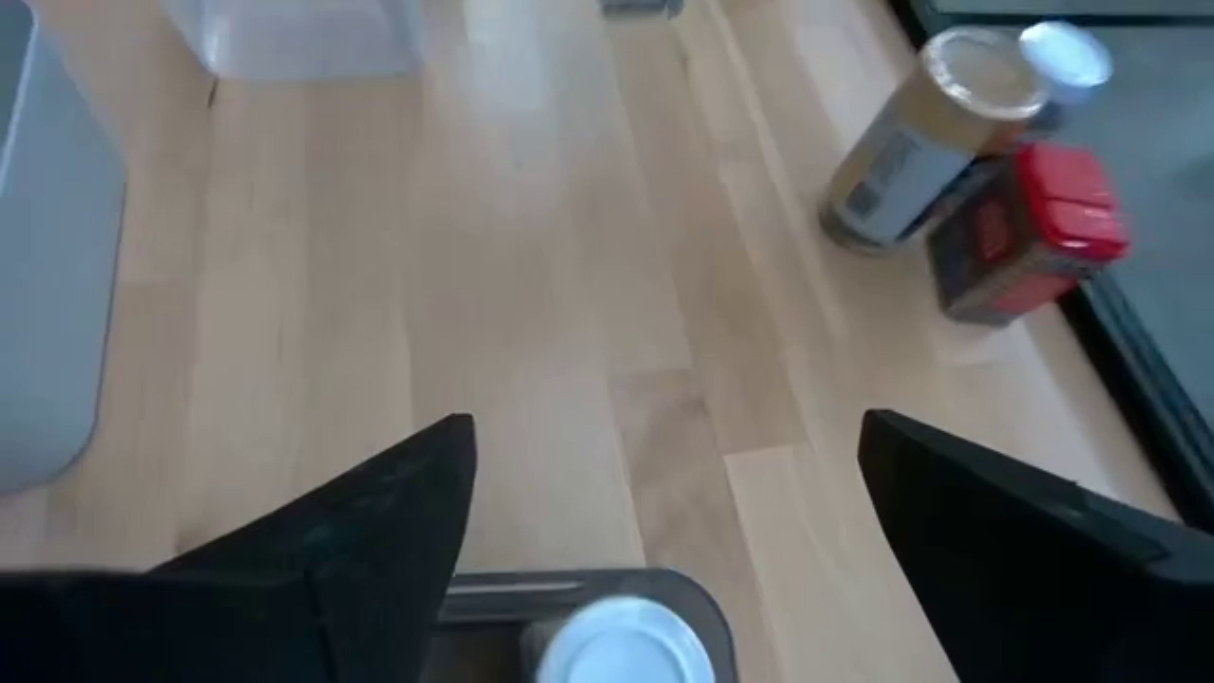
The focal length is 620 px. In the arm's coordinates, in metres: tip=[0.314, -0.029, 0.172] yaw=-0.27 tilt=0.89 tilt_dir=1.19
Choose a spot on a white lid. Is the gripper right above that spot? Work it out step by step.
White lid: at (626, 642)
Spot straight below the gripper: (570, 592)
Offset right in the image ≈ 0.004 m
Offset up in the image ≈ -0.026 m
Image right, in the arm's axes = (cos(yaw), sin(yaw)) = (cos(-0.27), sin(-0.27)) = (0.964, -0.267)
Image up, in the arm's axes = (-sin(yaw), cos(yaw)) = (0.267, 0.964)
Move = offset right × image right + offset up × image up = 0.004 × (0.964, -0.267) + (-0.026) × (0.267, 0.964) = (-0.003, -0.026) m
Target = tip + move = (0.314, -0.029) + (-0.003, -0.026) = (0.311, -0.055) m
Distance to move = √((-0.003)² + (-0.026)²) = 0.026 m
Lined up (within 0.02 m)? 0.026 ≥ 0.02, so no
